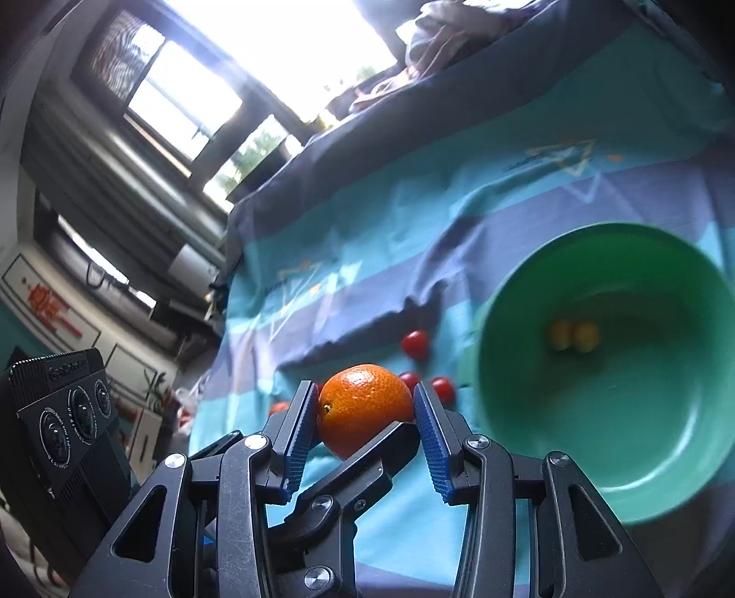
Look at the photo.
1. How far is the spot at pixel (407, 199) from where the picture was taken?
approximately 48.4 cm
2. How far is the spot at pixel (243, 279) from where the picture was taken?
approximately 69.5 cm
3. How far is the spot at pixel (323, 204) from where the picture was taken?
approximately 58.5 cm
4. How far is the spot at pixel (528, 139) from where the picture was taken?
approximately 37.2 cm
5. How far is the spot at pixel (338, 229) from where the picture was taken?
approximately 57.1 cm
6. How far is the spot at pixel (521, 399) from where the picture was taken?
approximately 18.9 cm
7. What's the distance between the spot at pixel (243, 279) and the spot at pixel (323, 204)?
approximately 29.5 cm
